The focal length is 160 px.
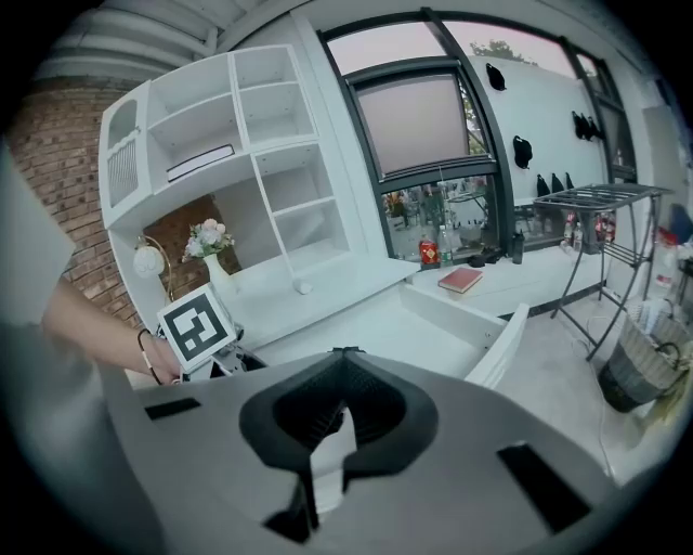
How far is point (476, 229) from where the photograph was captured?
102.5 cm

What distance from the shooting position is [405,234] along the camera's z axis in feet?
3.90

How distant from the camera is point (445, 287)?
87.7 centimetres

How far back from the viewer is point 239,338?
188mm

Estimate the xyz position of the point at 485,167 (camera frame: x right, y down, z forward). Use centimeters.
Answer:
(91.4, -71.8, 77.1)

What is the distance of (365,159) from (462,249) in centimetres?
96.6

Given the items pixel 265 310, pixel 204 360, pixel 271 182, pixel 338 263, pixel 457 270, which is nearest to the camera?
pixel 204 360

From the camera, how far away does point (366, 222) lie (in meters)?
0.84

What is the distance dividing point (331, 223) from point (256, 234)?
656mm

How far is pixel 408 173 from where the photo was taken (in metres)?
0.92

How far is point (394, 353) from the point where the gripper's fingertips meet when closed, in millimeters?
260

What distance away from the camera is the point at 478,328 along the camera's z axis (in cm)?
24.2

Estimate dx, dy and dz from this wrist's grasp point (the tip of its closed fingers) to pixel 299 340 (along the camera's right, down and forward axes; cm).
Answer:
(-9.9, 9.0, 22.8)

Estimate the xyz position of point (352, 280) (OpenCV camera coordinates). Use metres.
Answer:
(0.012, 0.012, 0.432)

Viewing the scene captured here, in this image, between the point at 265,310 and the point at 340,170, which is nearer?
the point at 265,310

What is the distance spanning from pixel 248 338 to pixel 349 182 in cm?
81.1

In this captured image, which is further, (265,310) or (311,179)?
(311,179)

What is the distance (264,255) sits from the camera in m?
1.12

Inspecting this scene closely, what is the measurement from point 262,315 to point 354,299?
234 mm

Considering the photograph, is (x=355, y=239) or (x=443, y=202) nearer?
(x=355, y=239)

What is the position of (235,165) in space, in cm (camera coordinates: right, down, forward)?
(-43.9, -43.1, 49.2)

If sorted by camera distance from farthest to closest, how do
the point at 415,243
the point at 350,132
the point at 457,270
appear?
the point at 415,243 > the point at 457,270 > the point at 350,132

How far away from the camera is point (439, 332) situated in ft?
1.07

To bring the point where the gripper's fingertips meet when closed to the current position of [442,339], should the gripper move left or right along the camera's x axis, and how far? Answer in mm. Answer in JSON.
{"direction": "right", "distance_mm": 208}

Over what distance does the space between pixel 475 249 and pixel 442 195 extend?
0.49 m

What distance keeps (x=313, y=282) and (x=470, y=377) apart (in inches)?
17.44

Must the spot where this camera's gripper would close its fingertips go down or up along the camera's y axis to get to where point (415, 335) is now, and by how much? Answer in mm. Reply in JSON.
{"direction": "down", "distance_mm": 84}
